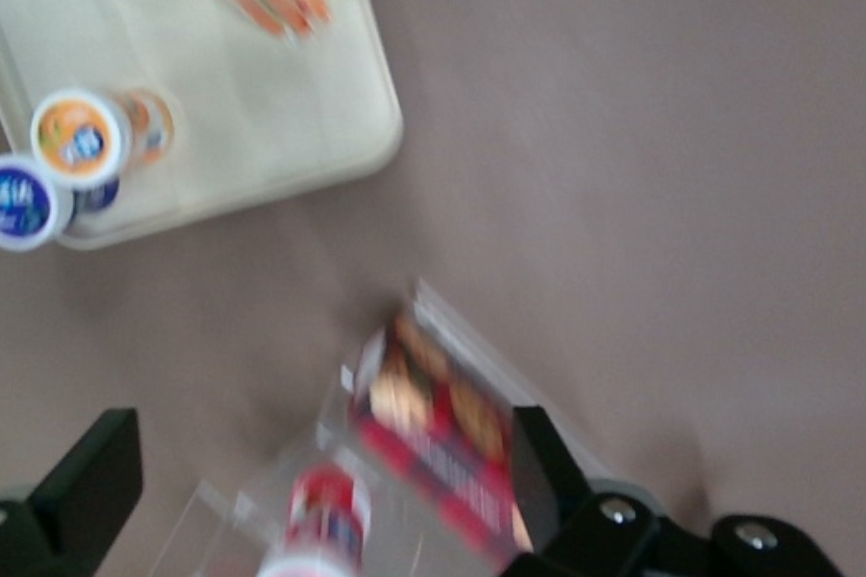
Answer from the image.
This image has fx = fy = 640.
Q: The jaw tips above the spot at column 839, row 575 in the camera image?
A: yes
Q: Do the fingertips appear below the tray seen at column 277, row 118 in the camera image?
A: yes
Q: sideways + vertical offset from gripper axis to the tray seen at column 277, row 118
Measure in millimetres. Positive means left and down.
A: 55, -69
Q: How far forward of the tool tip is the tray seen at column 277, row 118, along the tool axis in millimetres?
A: 287
